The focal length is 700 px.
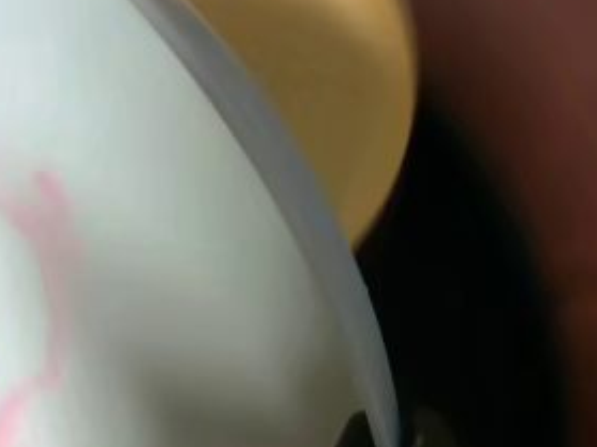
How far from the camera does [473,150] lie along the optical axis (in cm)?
29.4

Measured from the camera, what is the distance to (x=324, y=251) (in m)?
0.10

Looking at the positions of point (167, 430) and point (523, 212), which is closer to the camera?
point (167, 430)

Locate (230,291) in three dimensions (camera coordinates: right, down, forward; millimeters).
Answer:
(-10, 11, 112)

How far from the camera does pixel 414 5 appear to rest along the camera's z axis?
305 millimetres

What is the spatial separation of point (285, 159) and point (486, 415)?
0.20 meters

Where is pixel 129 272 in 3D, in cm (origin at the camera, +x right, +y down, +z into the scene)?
(-2.8, 0.8, 11.9)

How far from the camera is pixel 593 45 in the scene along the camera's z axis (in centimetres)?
31.8

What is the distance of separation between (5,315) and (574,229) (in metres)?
0.24

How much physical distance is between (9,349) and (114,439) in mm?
26

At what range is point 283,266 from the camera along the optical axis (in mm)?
106

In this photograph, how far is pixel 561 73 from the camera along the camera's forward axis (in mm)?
311

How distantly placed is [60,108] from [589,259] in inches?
9.63

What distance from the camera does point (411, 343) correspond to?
10.59 inches

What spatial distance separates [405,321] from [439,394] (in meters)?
0.03

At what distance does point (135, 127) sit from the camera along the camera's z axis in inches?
4.36

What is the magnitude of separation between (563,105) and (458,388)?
13.9cm

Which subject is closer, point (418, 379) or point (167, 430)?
point (167, 430)

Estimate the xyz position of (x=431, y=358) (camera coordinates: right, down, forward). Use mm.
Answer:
(52, 53, 268)

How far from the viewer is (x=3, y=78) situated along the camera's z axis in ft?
0.39
